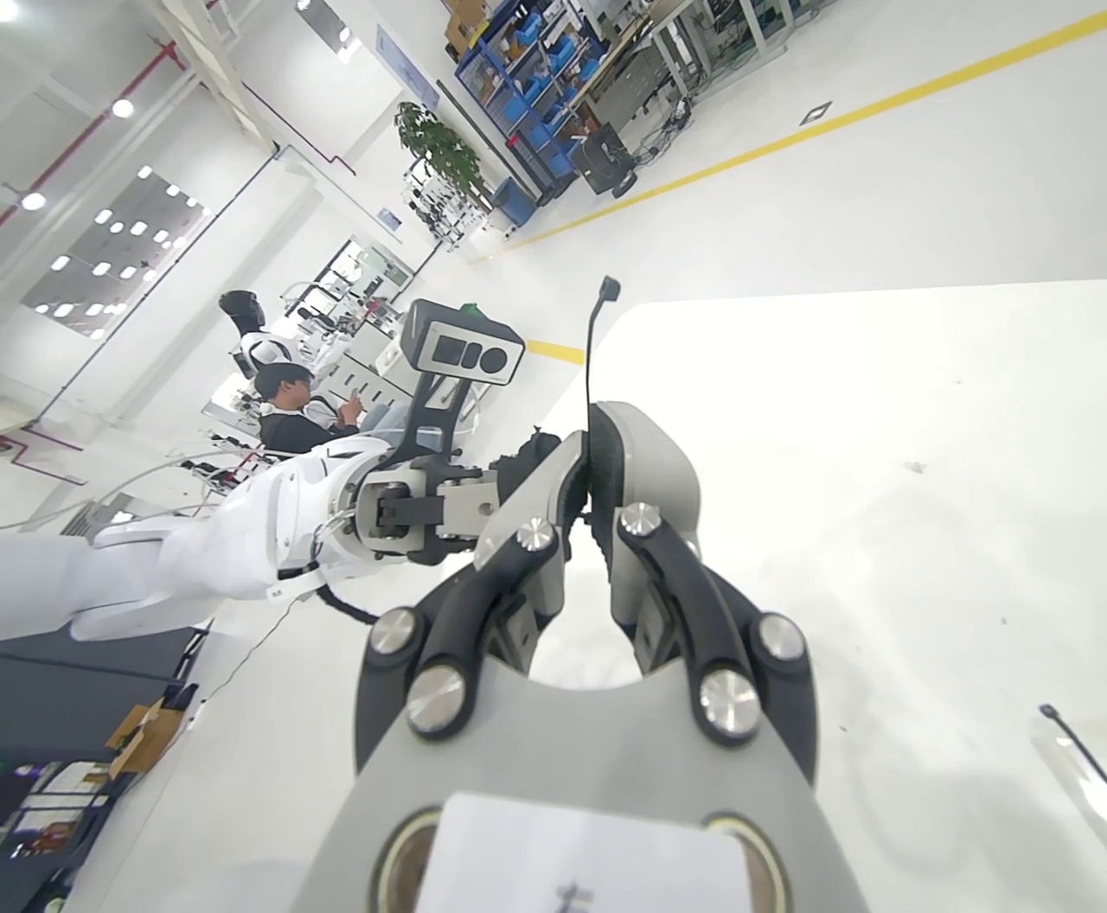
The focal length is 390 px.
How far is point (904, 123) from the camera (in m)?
1.52
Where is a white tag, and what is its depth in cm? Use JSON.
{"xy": [502, 854], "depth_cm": 4.2}
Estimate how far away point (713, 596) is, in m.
0.07
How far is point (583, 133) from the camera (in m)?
3.77
